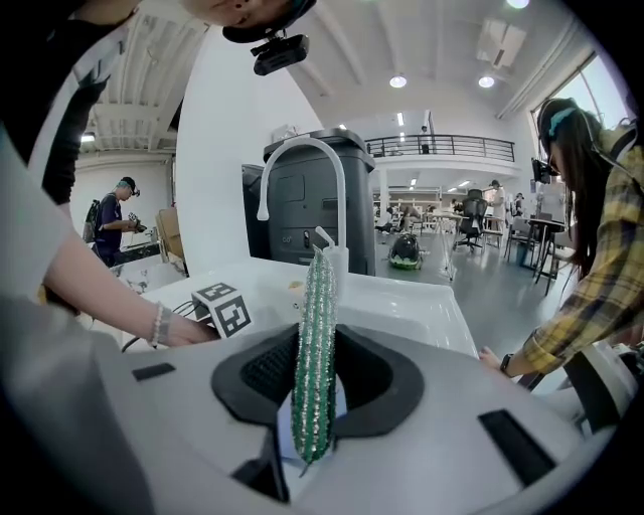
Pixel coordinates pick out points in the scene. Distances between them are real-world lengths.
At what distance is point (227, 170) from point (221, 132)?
0.173 meters

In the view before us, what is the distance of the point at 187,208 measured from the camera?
0.415m

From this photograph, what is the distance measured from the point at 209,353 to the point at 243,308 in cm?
18.2

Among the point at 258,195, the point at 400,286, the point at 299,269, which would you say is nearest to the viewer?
the point at 400,286

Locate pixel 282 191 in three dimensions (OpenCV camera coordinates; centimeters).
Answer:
(-19.9, -30.0, 71.6)

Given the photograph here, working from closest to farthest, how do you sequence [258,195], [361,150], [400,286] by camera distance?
1. [400,286]
2. [361,150]
3. [258,195]

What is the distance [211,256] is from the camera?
1.646 feet

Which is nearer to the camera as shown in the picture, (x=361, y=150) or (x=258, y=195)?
(x=361, y=150)

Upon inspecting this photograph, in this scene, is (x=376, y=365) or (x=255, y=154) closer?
(x=376, y=365)

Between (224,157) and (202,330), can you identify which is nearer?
(202,330)

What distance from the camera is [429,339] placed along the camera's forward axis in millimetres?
195

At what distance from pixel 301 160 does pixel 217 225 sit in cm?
46.8

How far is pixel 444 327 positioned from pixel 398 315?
0.085m

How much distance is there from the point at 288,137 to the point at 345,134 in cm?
27.7

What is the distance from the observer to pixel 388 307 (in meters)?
0.284

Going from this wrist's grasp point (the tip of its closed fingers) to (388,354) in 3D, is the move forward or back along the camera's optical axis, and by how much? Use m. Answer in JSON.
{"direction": "back", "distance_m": 0.046}

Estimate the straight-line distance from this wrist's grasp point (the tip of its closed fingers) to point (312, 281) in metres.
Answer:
0.031

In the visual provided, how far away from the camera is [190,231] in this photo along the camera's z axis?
0.432m

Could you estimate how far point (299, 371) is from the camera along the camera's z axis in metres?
0.070

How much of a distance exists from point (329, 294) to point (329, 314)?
0.014 metres

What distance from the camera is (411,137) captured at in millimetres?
3896

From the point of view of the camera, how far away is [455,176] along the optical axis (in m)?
3.779

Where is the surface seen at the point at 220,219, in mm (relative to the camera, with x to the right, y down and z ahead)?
(-403, -127, 532)

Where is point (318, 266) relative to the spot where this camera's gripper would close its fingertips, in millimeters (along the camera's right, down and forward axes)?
(4, -42, 11)

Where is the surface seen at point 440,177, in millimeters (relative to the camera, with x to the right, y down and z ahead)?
(3979, -2494, 4032)

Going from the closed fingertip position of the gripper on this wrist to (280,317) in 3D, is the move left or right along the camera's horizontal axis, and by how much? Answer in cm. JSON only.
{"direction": "left", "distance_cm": 10.9}

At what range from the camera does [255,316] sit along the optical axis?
367mm
